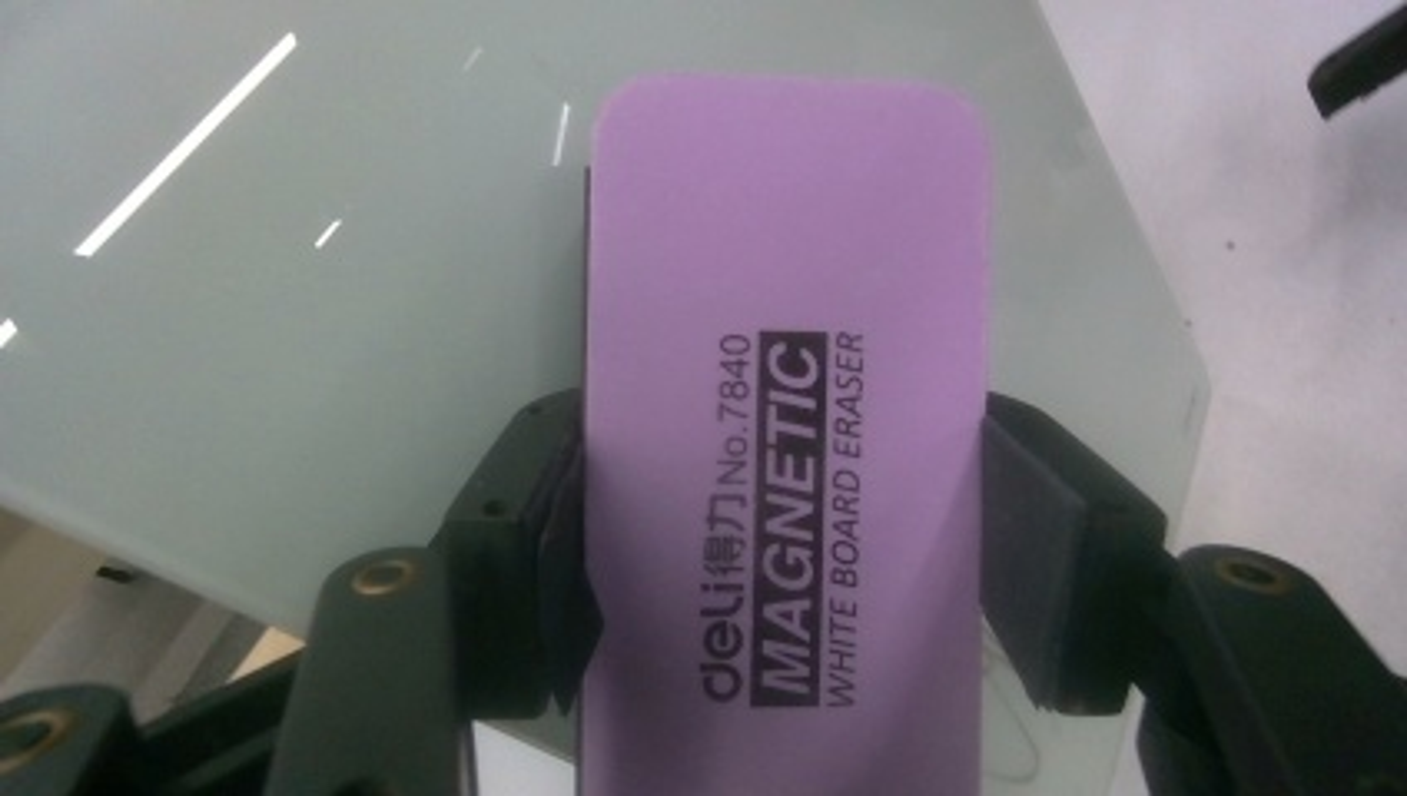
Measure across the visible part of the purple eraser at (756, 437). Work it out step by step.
Actual size: about 4.3 cm
Edge pixels: (584, 434), (976, 442)
Apparent size = sqrt((976 - 584)^2 + (442 - 434)^2) = 392 px
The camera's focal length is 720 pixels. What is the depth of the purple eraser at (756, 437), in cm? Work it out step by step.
Distance from the camera = focal length * actual size / apparent size = 720 * 4.3 / 392 = 7.9 cm
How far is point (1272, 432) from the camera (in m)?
0.27
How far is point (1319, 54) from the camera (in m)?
0.36
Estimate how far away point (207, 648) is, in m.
1.36
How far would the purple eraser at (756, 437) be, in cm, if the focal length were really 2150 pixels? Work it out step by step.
Distance from the camera = focal length * actual size / apparent size = 2150 * 4.3 / 392 = 23.6 cm
